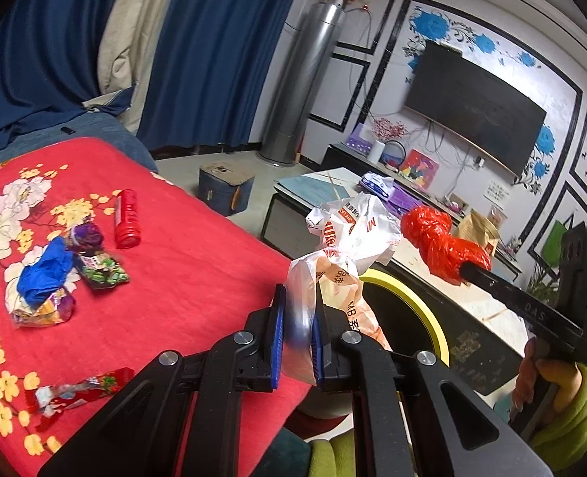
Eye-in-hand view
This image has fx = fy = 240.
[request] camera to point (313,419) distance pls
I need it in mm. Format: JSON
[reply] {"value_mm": 424}
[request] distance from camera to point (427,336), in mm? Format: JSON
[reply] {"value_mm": 413}
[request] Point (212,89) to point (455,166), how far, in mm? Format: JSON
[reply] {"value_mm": 2185}
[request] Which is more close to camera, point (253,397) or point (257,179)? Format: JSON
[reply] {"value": "point (253,397)"}
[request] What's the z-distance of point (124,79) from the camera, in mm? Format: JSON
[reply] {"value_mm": 954}
